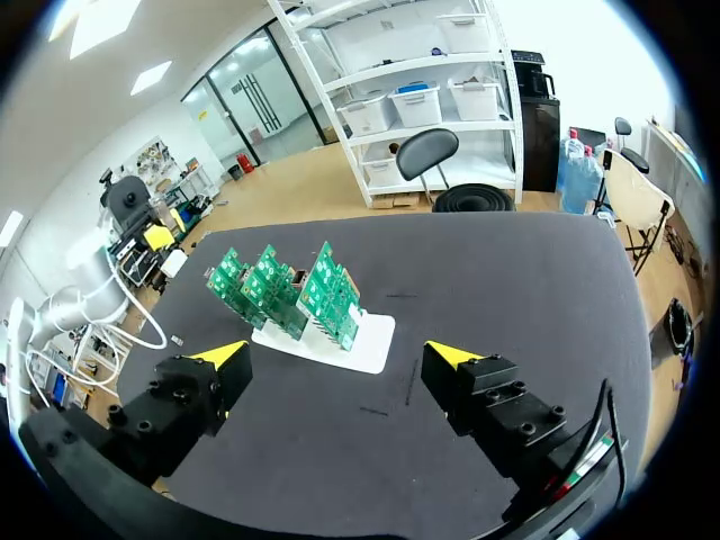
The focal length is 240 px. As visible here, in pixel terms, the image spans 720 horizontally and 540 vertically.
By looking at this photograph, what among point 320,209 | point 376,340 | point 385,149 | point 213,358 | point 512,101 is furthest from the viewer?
point 320,209

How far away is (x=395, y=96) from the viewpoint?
106.4 cm

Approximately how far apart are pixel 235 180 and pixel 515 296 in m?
4.784

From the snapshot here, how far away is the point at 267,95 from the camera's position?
2.875m

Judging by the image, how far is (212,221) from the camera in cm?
305.7

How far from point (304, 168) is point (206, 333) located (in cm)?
288.9

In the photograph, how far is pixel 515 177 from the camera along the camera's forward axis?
1.137 m

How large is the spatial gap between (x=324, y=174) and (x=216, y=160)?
9.889 feet

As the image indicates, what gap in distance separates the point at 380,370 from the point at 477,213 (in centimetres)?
30.7

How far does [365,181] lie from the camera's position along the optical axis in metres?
1.701

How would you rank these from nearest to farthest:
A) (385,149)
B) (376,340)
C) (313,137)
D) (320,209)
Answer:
(376,340) < (385,149) < (320,209) < (313,137)

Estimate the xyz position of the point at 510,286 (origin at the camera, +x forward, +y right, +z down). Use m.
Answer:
(0.259, 0.218, 0.031)

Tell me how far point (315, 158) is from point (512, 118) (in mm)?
2629

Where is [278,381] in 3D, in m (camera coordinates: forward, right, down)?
(0.296, -0.094, 0.169)

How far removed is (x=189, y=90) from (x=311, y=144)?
2755 mm

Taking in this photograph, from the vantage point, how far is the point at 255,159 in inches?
153.11

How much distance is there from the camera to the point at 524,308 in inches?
9.07

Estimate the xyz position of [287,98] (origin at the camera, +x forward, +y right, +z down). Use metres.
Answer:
(2.877, -0.872, -2.474)

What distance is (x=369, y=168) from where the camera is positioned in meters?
1.551

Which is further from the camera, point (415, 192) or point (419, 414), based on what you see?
point (415, 192)

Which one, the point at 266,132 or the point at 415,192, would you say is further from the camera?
the point at 266,132

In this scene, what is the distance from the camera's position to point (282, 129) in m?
3.350

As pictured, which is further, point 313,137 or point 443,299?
point 313,137
